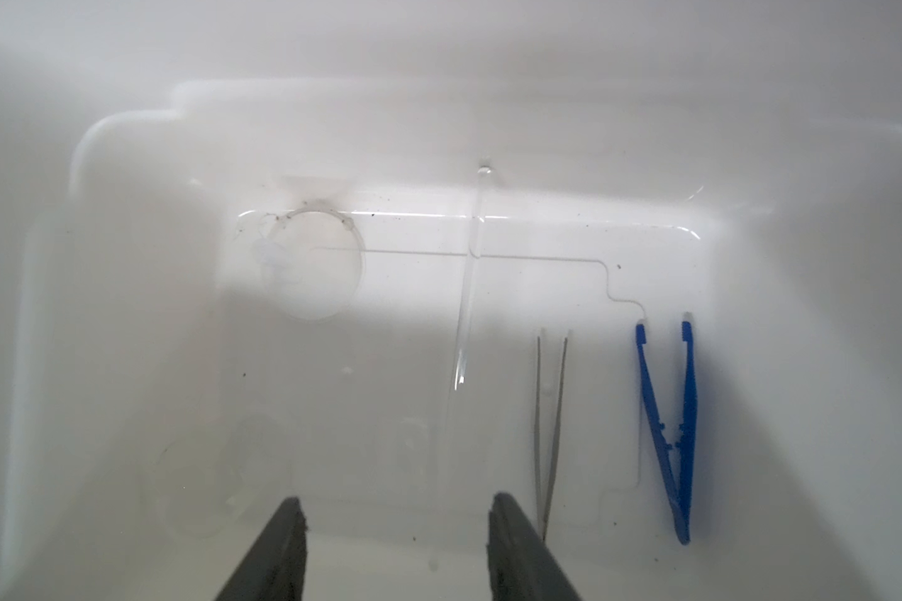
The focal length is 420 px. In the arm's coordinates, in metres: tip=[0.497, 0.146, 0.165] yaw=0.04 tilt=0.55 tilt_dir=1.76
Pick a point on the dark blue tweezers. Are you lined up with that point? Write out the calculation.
Dark blue tweezers: pixel (677, 491)
Going straight down, the gripper lands at: (409, 397)
Error right in the image ≈ 0.141 m
Error up in the image ≈ -0.044 m
Image right, in the arm's axes = (cos(yaw), sin(yaw)) = (cos(0.04), sin(0.04)) = (0.999, 0.040)
Image up, in the arm's axes = (-sin(yaw), cos(yaw)) = (-0.040, 0.999)
Move = error right · image right + error up · image up = 0.141 · (0.999, 0.040) + (-0.044) · (-0.040, 0.999) = (0.143, -0.038) m
Target = tip + move = (0.497, 0.146) + (0.143, -0.038) = (0.640, 0.108) m
Length of the move = √(0.143² + (-0.038)²) = 0.148 m
Lined up (within 0.02 m)? 0.148 ≥ 0.02, so no
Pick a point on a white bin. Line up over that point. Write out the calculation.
White bin: pixel (149, 139)
Going straight down, the gripper lands at: (409, 397)
Error right in the image ≈ -0.098 m
Error up in the image ≈ 0.108 m
Image right, in the arm's axes = (cos(yaw), sin(yaw)) = (cos(0.04), sin(0.04)) = (0.999, 0.040)
Image up, in the arm's axes = (-sin(yaw), cos(yaw)) = (-0.040, 0.999)
Move = error right · image right + error up · image up = -0.098 · (0.999, 0.040) + 0.108 · (-0.040, 0.999) = (-0.102, 0.104) m
Target = tip + move = (0.497, 0.146) + (-0.102, 0.104) = (0.395, 0.250) m
Length of the move = √((-0.102)² + 0.104²) = 0.146 m
Lined up before the move (within 0.02 m)? 0.146 ≥ 0.02, so no
